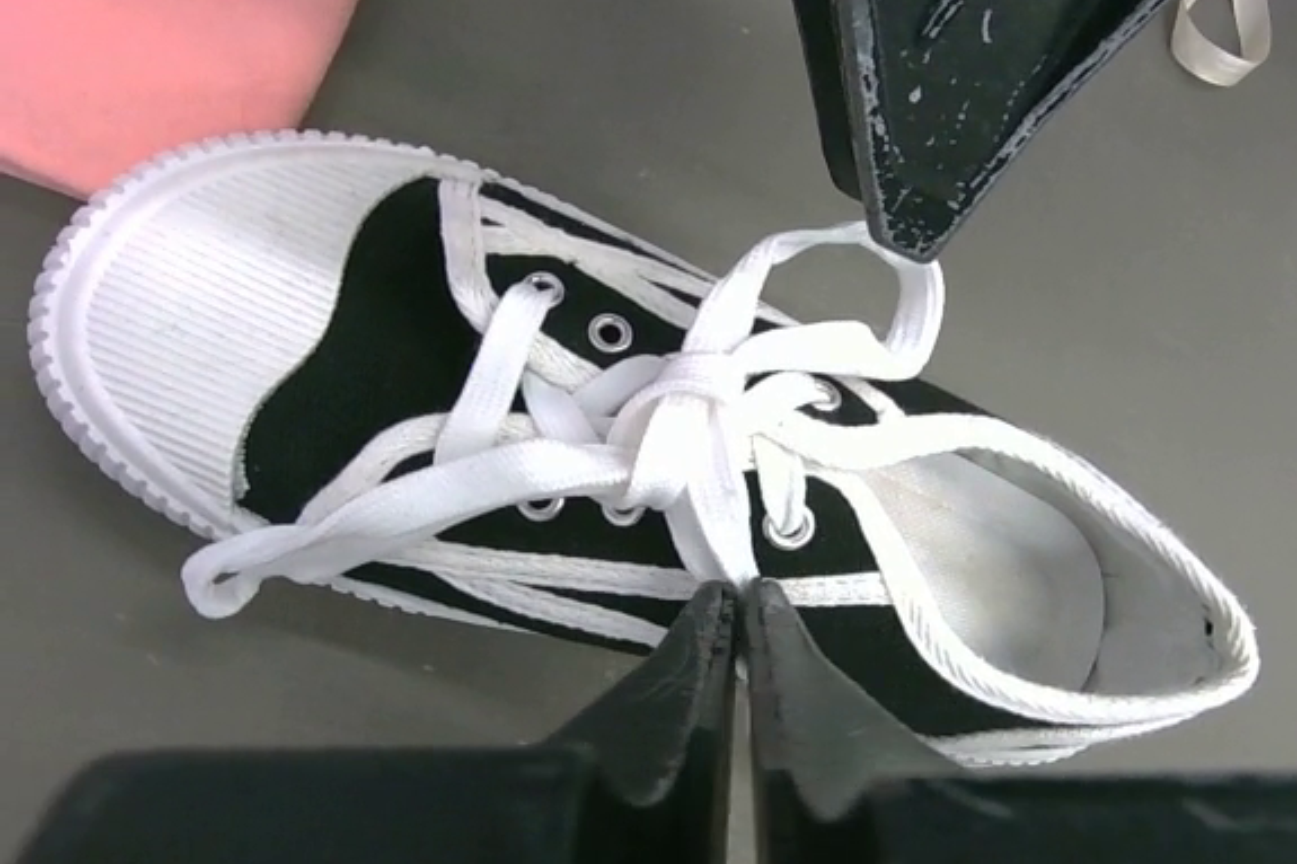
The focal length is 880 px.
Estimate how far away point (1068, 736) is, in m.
0.172
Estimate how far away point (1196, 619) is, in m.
0.178
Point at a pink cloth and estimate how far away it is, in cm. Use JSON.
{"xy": [138, 50], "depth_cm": 17.9}
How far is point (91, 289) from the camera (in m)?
0.151
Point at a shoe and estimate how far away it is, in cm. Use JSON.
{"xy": [422, 389], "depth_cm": 16.4}
